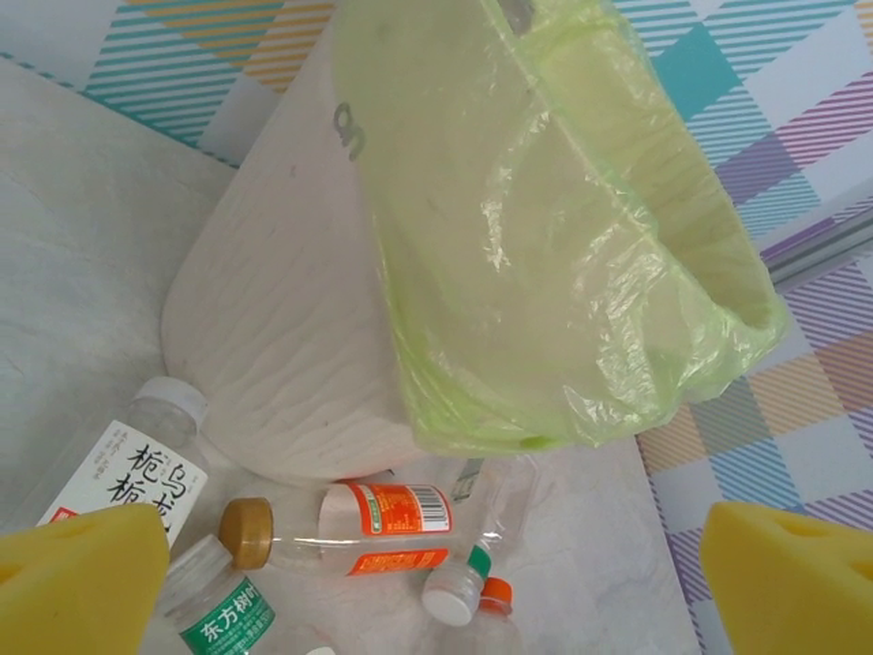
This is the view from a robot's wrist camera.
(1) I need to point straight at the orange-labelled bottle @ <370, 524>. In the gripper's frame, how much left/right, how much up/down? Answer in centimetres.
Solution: Left by 3.7 centimetres / down by 18.6 centimetres
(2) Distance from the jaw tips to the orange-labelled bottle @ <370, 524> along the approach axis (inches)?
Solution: ~7.1 inches
